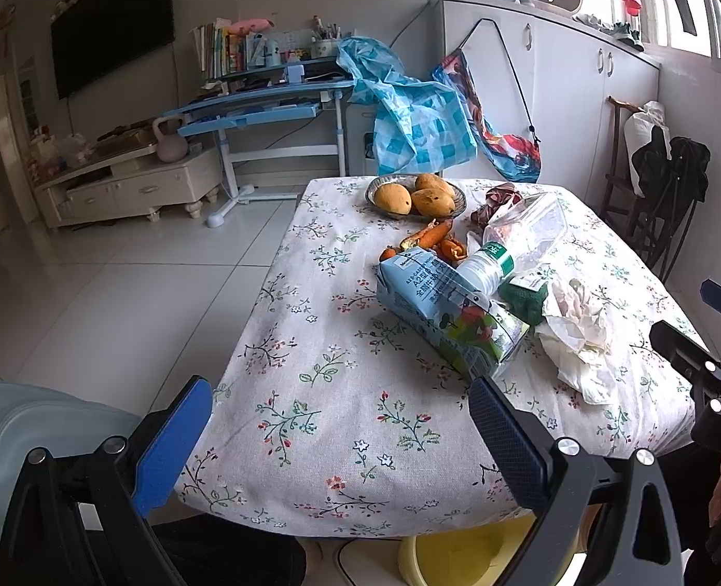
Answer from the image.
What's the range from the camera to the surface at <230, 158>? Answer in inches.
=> 56.6
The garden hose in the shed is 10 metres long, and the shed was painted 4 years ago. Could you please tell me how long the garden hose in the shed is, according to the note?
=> The garden hose in the shed is 10 metres long.
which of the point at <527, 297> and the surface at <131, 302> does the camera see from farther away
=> surface at <131, 302>
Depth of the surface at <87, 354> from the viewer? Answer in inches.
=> 31.3
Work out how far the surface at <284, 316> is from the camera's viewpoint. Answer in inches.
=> 11.2
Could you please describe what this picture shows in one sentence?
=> A table with a floral cloth holds a plate of yellow fruit, a blue carton, a white bottle and some crumpled items, with black and blue gripper jaws in the foreground and a room with a desk and cabinets behind.
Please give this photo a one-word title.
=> Tabletop
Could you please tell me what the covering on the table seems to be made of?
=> Printed fabric
